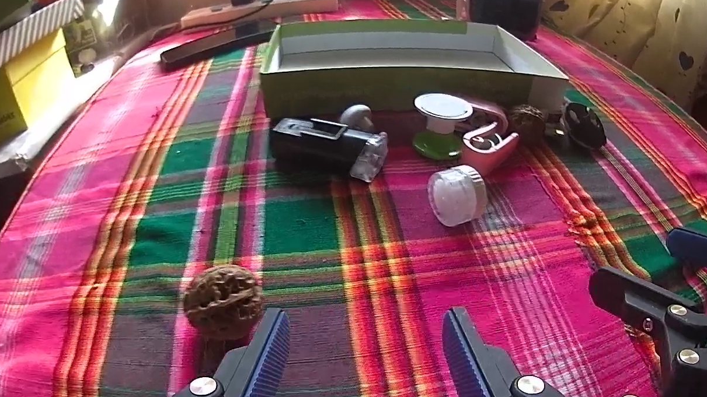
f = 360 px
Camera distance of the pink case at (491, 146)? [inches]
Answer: I'd estimate 8.2 in.
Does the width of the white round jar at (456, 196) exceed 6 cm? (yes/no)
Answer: no
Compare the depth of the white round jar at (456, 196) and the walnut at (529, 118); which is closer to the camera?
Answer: The white round jar is in front.
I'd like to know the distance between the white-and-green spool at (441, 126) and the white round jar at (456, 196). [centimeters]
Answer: Close to 6.2 cm.
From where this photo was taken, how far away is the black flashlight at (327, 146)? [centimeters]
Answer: Maybe 19.3 cm.
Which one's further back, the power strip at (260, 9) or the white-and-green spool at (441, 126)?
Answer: The power strip is farther.
